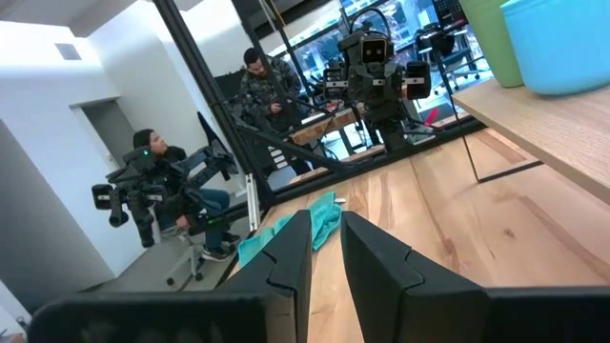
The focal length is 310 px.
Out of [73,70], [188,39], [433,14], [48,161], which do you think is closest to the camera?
[188,39]

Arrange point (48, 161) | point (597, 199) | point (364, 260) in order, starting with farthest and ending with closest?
point (48, 161)
point (597, 199)
point (364, 260)

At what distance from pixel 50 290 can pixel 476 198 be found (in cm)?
405.7

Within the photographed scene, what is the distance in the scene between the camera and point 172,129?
376.7cm

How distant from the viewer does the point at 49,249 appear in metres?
2.987

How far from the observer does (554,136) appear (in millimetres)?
214

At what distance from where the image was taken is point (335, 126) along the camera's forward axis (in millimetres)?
1747

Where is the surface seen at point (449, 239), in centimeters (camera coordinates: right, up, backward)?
(18.8, -8.8, -39.7)

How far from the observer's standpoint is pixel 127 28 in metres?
3.510

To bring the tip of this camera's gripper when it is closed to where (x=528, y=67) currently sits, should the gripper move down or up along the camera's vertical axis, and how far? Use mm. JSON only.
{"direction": "up", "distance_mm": 113}

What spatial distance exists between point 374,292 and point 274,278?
2.9cm

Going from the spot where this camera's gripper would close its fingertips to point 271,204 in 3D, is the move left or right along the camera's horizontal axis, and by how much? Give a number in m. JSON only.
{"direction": "left", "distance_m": 0.097}

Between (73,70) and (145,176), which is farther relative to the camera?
(73,70)

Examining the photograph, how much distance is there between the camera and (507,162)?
19.55 inches

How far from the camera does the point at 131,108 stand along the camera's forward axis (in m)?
3.766

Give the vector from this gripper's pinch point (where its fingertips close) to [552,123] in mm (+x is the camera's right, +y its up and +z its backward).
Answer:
(178, 55, -123)

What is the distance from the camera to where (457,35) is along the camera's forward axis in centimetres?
411.4

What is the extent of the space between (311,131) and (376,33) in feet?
3.945

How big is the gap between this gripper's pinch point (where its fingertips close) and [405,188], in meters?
0.506

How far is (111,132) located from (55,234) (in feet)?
4.151

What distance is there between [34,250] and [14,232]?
24.0cm

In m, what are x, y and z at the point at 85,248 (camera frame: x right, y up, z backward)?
(-2.087, -0.739, -2.938)

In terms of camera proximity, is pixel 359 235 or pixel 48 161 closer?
pixel 359 235

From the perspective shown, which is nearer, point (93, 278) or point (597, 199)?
point (597, 199)

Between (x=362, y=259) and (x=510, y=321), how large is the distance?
49 millimetres

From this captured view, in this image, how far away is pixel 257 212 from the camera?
0.759m

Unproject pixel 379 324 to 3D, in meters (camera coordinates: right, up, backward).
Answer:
(0.018, -0.037, -0.074)
